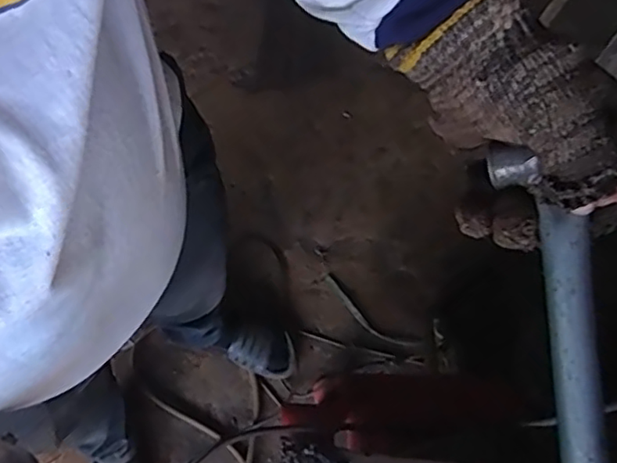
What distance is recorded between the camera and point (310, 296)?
1.269 m

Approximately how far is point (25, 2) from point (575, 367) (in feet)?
1.042

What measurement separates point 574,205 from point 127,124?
0.236 meters

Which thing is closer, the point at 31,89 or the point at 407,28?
the point at 31,89

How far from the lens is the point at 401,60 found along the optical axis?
38.9 cm

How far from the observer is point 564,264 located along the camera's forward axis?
36.2 centimetres

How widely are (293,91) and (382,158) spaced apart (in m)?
0.257

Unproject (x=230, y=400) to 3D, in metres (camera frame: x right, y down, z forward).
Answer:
(-0.153, 0.327, 1.191)

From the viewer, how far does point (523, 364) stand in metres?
1.180

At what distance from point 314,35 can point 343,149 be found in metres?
0.302

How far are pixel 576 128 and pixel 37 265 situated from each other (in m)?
0.274

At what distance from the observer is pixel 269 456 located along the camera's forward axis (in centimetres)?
113.8

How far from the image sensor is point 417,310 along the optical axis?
4.155 ft

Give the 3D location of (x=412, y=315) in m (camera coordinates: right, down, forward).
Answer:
(0.203, 0.167, 1.262)

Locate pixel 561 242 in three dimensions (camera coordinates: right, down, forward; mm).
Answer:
(140, 6, 366)

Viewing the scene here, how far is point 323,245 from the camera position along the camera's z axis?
1.316m

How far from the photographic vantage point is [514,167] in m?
0.382

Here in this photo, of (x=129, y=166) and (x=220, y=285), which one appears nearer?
(x=129, y=166)

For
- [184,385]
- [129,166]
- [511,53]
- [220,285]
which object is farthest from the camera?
[184,385]

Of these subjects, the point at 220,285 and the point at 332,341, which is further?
the point at 332,341

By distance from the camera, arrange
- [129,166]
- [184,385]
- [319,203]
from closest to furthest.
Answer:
[129,166] → [184,385] → [319,203]

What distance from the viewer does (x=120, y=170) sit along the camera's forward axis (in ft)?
0.885

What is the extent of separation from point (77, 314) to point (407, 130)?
1.226 metres
